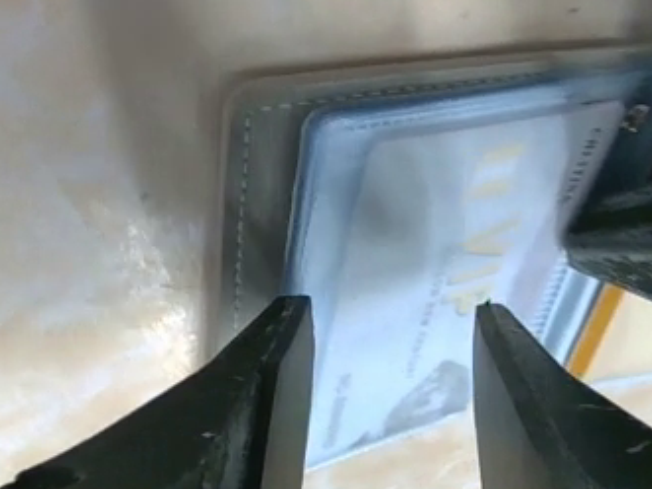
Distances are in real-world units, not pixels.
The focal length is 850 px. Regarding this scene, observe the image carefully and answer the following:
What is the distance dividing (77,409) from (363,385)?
5.8 cm

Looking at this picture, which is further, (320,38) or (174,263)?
(174,263)

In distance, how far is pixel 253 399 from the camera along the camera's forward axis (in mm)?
100

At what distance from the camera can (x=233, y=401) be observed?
0.320 feet

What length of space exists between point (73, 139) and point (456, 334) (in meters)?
0.095

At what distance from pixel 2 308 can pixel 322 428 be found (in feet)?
0.254

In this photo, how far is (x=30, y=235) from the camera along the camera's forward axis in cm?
13.2

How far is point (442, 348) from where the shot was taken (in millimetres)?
187

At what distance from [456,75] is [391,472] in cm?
12.7

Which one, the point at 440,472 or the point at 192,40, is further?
the point at 440,472

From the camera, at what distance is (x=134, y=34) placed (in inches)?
4.55

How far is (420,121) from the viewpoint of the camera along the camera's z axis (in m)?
0.140

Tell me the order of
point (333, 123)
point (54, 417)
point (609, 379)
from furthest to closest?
point (609, 379) > point (54, 417) > point (333, 123)

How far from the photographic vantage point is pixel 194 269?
150 mm

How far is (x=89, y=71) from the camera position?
117 mm

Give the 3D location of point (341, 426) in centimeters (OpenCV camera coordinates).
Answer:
(0.4, 4.1, 19.3)

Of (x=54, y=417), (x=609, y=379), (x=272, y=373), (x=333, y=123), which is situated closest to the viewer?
(x=272, y=373)

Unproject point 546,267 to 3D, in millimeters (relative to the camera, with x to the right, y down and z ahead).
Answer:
(48, 5, 181)

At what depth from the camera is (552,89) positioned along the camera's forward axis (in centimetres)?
14.7

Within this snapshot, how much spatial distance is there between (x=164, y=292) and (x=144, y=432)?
2.53 inches

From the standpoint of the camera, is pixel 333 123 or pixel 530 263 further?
pixel 530 263

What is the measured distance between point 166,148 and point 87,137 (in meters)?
0.012

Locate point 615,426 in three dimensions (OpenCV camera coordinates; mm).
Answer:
(31, 19, 88)
